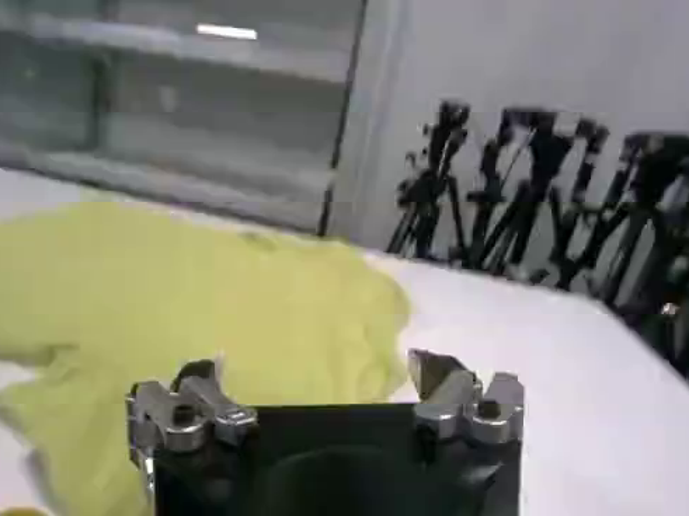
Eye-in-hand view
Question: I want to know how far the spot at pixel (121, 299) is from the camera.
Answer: The depth is 37.5 cm.

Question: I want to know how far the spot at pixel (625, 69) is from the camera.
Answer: The depth is 152.6 cm.

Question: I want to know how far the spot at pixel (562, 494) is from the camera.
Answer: The depth is 26.5 cm.

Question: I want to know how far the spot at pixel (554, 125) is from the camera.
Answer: The depth is 126.5 cm.

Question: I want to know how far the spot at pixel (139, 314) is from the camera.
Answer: The depth is 35.7 cm.

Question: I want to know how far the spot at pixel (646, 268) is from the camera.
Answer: The depth is 122.2 cm.

